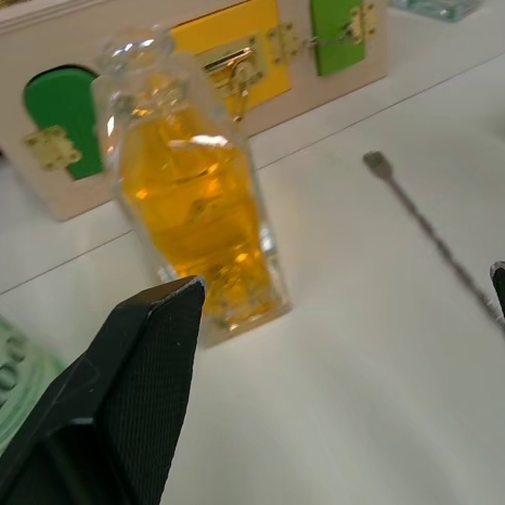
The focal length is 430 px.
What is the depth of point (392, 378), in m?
0.210
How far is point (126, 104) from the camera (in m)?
0.179
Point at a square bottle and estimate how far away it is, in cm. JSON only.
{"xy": [196, 217], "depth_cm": 17.5}
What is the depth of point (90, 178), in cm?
30.3
